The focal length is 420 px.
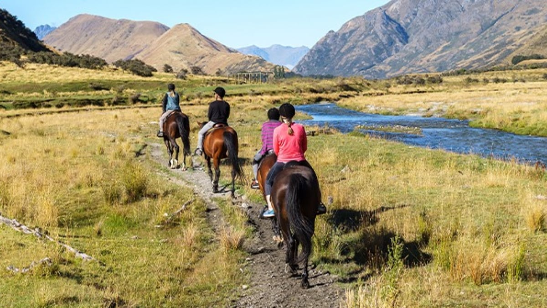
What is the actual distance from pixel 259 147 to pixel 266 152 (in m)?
14.7

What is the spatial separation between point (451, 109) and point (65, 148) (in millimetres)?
43565

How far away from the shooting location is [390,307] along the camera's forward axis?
584 cm

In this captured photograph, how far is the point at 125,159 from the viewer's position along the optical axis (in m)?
20.9

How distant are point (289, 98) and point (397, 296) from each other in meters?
71.8

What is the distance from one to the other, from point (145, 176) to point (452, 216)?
9.63m

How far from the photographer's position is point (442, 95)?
72.6 m

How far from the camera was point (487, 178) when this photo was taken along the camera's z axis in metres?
14.4

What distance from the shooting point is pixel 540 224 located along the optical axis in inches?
373

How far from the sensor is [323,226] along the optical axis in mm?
10164

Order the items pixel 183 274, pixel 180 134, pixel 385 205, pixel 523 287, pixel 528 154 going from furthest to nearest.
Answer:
pixel 528 154 → pixel 180 134 → pixel 385 205 → pixel 183 274 → pixel 523 287

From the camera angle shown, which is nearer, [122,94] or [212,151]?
[212,151]

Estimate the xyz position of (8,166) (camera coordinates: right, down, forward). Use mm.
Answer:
(-10453, 486, 16609)

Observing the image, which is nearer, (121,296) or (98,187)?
(121,296)

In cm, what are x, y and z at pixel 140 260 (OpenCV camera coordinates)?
(-276, 221, 870)

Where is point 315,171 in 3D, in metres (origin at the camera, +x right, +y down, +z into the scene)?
(1.72, 0.71, 17.16)

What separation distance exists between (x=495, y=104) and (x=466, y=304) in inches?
1950

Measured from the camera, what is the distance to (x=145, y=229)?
11.0 meters

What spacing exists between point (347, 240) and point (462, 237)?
247 centimetres

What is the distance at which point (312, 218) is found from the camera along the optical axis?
25.5ft

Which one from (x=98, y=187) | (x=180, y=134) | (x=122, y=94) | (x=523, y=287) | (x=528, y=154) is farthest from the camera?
(x=122, y=94)

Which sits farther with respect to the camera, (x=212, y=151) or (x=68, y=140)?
(x=68, y=140)

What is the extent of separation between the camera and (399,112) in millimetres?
54781
